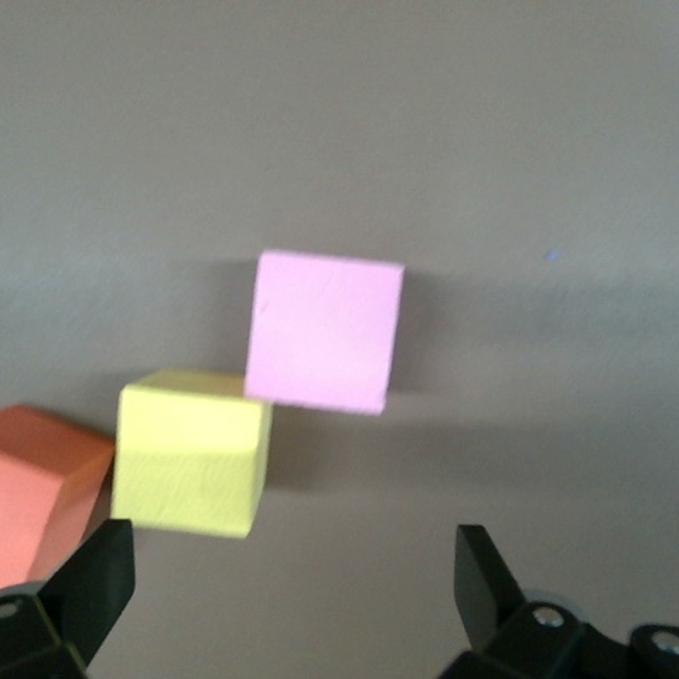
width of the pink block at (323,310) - 6 centimetres.
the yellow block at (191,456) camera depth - 23 centimetres.
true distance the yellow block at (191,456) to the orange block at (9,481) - 8 centimetres.
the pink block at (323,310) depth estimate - 23 centimetres.
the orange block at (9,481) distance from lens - 24 centimetres.
